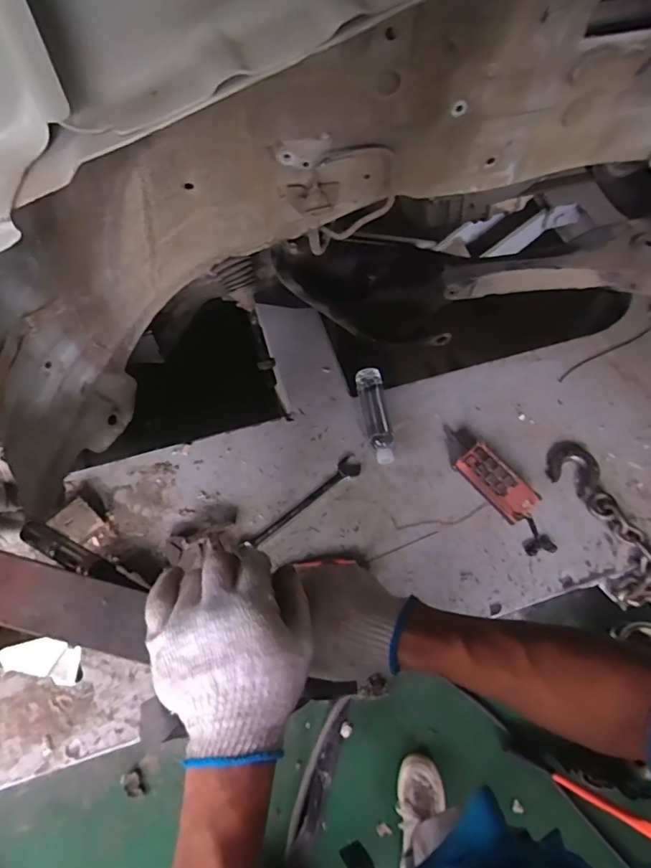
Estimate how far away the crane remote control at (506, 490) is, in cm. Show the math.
Opposite edges: (446, 424), (555, 552)
Physical span across the view ≈ 33.2 cm
Span in pixels = √((555 - 446)² + (552 - 424)²) = 168 px
Focal length ≈ 510 px
Distance from the camera = focal length · physical span / span in pixels = 510 · 33.2 / 168 = 100.8 cm
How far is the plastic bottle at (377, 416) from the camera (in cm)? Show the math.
Opposite edges: (366, 367), (385, 465)
Physical span across the view ≈ 21.2 cm
Span in pixels = √((385 - 366)² + (465 - 367)²) = 100 px
Distance from the camera = focal length · physical span / span in pixels = 510 · 21.2 / 100 = 108.1 cm
